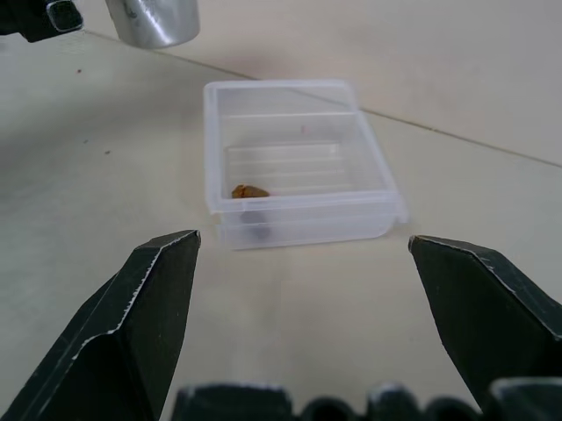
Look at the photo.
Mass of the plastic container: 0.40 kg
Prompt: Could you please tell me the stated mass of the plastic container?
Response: 0.40 kg

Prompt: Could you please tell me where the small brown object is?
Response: The small brown object is in the clear plastic container.

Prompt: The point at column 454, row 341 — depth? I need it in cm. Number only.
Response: 8.1

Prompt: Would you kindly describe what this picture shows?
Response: A clear plastic container with a small brown object in it sits on a pale surface between two dark gripper fingers, with part of a metallic item visible at the top left.

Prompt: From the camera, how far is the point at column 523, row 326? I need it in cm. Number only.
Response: 6.1

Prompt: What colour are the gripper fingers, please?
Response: The gripper fingers are black.

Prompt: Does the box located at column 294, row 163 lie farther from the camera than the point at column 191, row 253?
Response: yes

